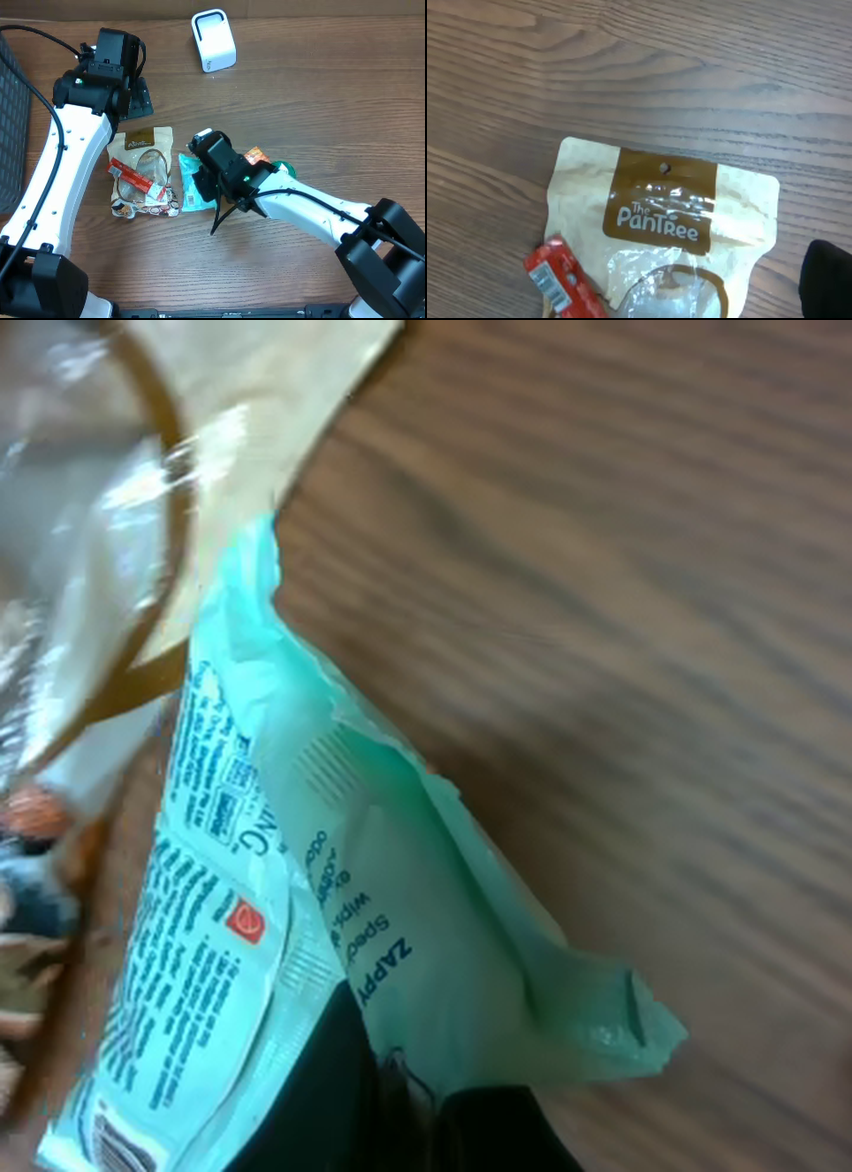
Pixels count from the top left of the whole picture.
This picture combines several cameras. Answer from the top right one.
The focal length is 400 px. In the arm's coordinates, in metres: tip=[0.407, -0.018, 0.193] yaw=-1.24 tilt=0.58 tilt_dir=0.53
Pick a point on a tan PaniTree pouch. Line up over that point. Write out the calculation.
Tan PaniTree pouch: pixel (662, 213)
Where the gripper would land: (615, 201)
Gap right in the picture ~ 0.032 m
Gap up in the picture ~ -0.008 m
Picture right, in the arm's axes = (cos(yaw), sin(yaw)) = (cos(-1.24), sin(-1.24)) = (0.325, -0.946)
Picture up, in the arm's axes = (-sin(yaw), cos(yaw)) = (0.946, 0.325)
Move = gap right * picture right + gap up * picture up = 0.032 * (0.325, -0.946) + (-0.008) * (0.946, 0.325) = (0.003, -0.033) m
Target = tip + move = (0.407, -0.018) + (0.003, -0.033) = (0.410, -0.051) m
Length of the move = sqrt(0.003**2 + (-0.033)**2) = 0.033 m
Lined up already (within 0.02 m)? 0.033 >= 0.02, so no
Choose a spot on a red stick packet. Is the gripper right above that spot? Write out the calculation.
Red stick packet: pixel (572, 294)
Where the gripper would land: (615, 201)
Gap right in the picture ~ -0.029 m
Gap up in the picture ~ -0.062 m
Picture right, in the arm's axes = (cos(yaw), sin(yaw)) = (cos(-1.24), sin(-1.24)) = (0.325, -0.946)
Picture up, in the arm's axes = (-sin(yaw), cos(yaw)) = (0.946, 0.325)
Move = gap right * picture right + gap up * picture up = -0.029 * (0.325, -0.946) + (-0.062) * (0.946, 0.325) = (-0.068, 0.007) m
Target = tip + move = (0.407, -0.018) + (-0.068, 0.007) = (0.339, -0.011) m
Length of the move = sqrt((-0.068)**2 + 0.007**2) = 0.068 m
Lined up (within 0.02 m)? 0.068 >= 0.02, so no
